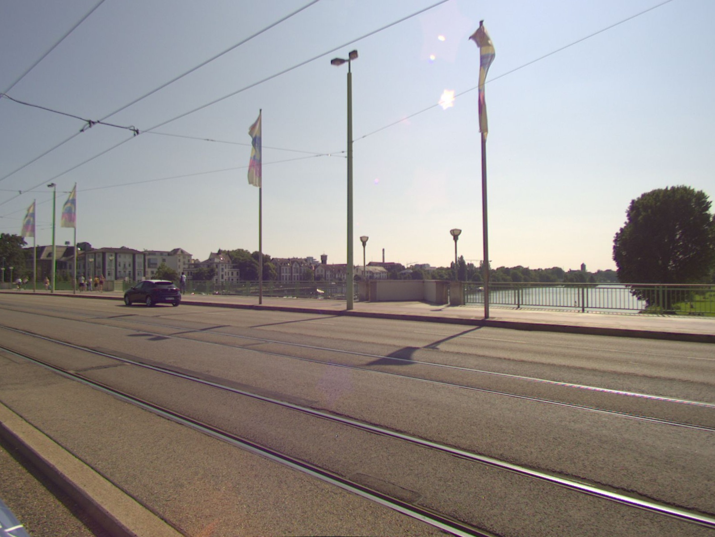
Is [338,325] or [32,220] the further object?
[32,220]

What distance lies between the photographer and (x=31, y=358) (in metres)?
7.48

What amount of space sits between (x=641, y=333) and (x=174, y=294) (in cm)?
2017

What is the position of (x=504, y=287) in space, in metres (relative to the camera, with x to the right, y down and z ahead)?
(6.36, 0.79, 19.77)

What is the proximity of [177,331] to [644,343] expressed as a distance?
36.9 ft

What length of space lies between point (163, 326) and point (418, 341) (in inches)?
294

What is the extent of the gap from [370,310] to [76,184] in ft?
114

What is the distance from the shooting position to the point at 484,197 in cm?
1537

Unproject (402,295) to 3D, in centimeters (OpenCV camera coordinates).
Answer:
(237, 139, 2389)

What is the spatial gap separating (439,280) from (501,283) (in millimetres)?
2855

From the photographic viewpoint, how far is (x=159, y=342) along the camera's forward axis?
29.9 ft

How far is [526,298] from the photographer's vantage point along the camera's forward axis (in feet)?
62.6

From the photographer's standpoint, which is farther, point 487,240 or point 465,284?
point 465,284

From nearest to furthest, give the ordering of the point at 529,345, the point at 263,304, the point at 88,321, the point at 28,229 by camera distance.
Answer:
the point at 529,345, the point at 88,321, the point at 263,304, the point at 28,229

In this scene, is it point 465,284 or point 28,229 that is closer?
point 465,284

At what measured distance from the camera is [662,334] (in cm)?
1186

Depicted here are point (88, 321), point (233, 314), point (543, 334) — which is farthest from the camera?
point (233, 314)

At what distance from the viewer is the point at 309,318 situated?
17069 mm

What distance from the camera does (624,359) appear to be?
837 cm

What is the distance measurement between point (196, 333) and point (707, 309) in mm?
16282

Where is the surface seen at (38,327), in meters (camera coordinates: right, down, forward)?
(-9.09, 1.63, 12.19)

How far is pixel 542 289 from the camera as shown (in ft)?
61.2

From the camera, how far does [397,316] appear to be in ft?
55.2
